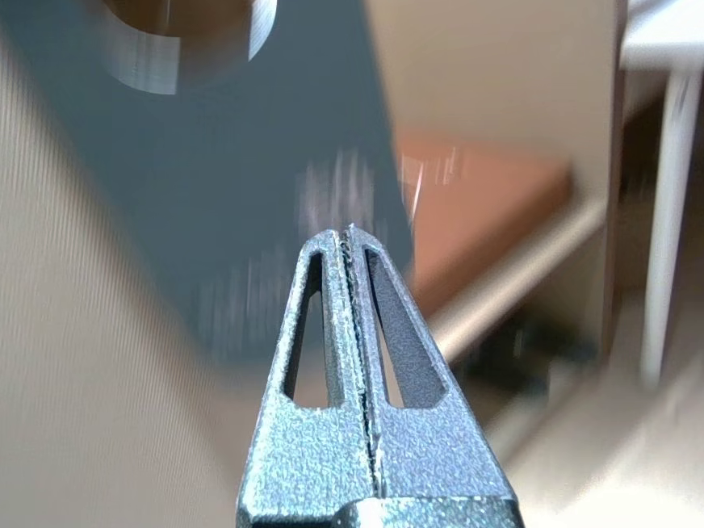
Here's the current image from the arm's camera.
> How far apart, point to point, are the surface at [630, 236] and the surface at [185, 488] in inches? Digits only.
48
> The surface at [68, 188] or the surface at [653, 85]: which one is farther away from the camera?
surface at [653, 85]
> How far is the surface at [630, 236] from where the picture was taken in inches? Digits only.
49
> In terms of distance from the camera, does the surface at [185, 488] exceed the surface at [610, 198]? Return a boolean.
False
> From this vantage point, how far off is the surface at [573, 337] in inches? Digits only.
46
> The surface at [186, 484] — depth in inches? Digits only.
11
